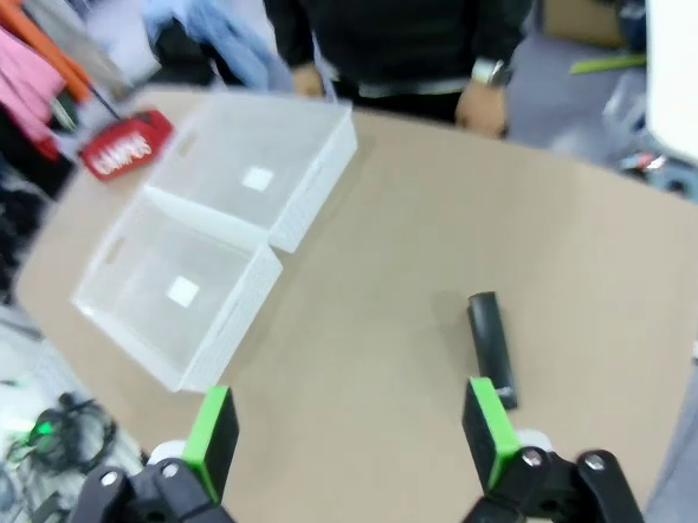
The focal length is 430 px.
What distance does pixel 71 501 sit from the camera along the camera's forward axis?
0.63 metres

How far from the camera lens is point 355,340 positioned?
491mm

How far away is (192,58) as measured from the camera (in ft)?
6.55

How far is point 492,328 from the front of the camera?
0.39 metres

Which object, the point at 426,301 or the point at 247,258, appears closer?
the point at 426,301

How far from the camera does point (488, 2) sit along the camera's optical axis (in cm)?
52.0

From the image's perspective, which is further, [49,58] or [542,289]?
[49,58]

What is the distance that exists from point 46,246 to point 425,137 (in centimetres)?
82.7

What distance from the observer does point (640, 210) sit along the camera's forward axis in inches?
17.49

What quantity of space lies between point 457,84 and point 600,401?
56.9 centimetres

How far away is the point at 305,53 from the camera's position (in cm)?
78.0

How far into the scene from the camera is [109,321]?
581 mm

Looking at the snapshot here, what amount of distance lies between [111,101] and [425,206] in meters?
3.00

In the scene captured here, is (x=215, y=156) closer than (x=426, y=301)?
No

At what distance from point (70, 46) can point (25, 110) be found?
1.17 m

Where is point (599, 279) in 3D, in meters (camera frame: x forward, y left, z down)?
(0.428, -0.283, 0.019)

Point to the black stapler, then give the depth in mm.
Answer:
[492, 339], 391 mm

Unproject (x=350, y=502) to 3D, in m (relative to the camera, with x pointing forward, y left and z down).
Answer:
(0.407, -0.002, 0.255)
